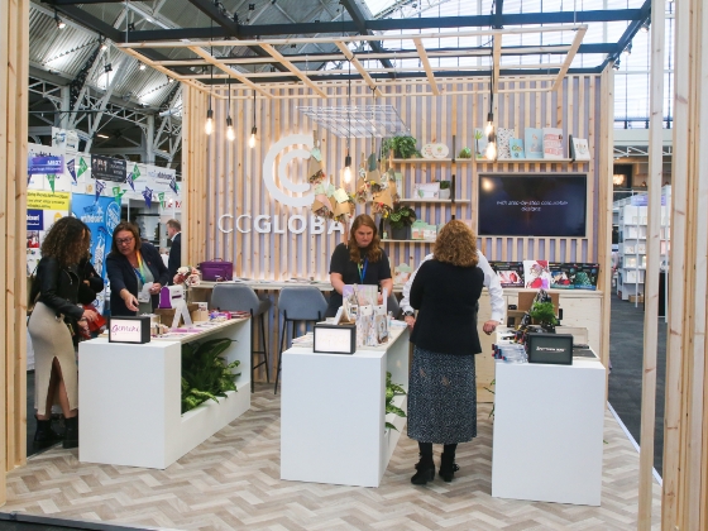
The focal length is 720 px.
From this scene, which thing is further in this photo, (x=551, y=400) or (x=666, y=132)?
(x=666, y=132)

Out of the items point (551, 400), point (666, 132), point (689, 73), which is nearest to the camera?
point (689, 73)

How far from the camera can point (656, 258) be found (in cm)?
282

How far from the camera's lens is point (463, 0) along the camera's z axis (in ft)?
50.4

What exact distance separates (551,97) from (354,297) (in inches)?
131

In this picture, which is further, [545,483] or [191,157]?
[191,157]

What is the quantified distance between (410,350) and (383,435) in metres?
2.55

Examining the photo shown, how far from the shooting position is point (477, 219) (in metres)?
6.79

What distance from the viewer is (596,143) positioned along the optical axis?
6594 mm

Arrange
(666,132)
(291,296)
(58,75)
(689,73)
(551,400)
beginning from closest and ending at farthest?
(689,73) → (551,400) → (291,296) → (58,75) → (666,132)

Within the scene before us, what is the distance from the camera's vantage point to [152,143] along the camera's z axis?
57.1ft

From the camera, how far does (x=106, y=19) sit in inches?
448

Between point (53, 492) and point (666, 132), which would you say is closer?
point (53, 492)

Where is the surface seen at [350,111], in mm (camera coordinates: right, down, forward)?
(-27, -1312, 6113)

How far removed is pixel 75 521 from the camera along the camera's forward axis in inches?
140

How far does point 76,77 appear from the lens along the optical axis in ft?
43.9

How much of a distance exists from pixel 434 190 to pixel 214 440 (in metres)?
3.11

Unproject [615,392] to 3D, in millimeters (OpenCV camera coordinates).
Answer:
(2548, 1240, 7012)

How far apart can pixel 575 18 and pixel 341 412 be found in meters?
3.62

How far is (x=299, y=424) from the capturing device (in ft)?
13.7

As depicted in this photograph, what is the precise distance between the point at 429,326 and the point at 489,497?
3.35 feet

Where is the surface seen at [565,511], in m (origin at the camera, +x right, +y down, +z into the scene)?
(1.14, 1.32, 3.85)

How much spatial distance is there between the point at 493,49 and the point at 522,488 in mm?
2801
